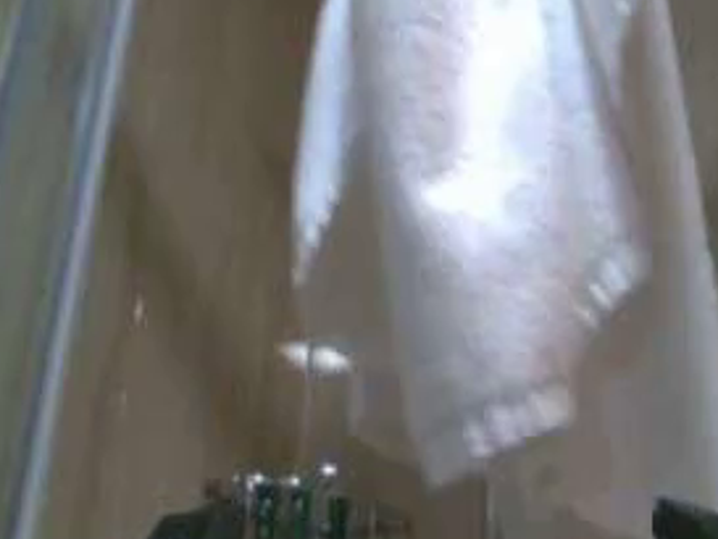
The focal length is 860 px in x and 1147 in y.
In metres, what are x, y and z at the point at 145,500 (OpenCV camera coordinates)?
(-0.281, 0.229, 1.167)

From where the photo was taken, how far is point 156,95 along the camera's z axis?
1.281 m

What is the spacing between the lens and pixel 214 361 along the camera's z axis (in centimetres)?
129.5

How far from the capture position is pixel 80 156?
0.562 metres

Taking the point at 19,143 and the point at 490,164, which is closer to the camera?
the point at 490,164

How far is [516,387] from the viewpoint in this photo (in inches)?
13.87

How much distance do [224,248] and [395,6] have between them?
983 mm

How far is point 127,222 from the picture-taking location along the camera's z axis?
47.50 inches

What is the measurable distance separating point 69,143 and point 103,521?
25.19 inches

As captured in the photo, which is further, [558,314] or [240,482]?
[240,482]

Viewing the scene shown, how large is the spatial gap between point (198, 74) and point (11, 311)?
877 millimetres

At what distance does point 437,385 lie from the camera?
0.365m

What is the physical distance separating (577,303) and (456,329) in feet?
0.191

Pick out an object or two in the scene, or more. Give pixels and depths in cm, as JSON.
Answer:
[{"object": "hanging towel", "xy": [532, 69], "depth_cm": 41.0}]

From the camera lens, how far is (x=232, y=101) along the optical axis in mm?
1421

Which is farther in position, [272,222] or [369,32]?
[272,222]

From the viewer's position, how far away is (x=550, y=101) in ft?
1.321

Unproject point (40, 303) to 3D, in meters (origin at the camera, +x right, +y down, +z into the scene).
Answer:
(-0.191, 0.015, 0.530)
